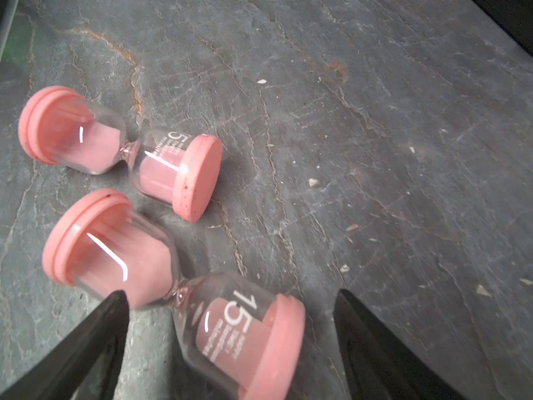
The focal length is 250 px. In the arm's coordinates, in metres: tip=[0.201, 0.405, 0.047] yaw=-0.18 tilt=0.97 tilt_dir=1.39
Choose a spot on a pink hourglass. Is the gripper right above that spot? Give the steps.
Pink hourglass: at (72, 132)
Where the gripper would land: (233, 311)
Offset right in the picture ~ -0.090 m
Offset up in the picture ~ 0.081 m
Picture right, in the arm's axes = (cos(yaw), sin(yaw)) = (cos(-0.18), sin(-0.18)) = (0.984, -0.179)
Picture up, in the arm's axes = (-sin(yaw), cos(yaw)) = (0.179, 0.984)
Move = offset right * picture right + offset up * picture up = -0.090 * (0.984, -0.179) + 0.081 * (0.179, 0.984) = (-0.074, 0.096) m
New position = tip + move = (0.201, 0.405) + (-0.074, 0.096) = (0.127, 0.501) m
Length of the move = sqrt((-0.074)**2 + 0.096**2) = 0.121 m
Lined up (within 0.02 m)? 0.121 >= 0.02, so no
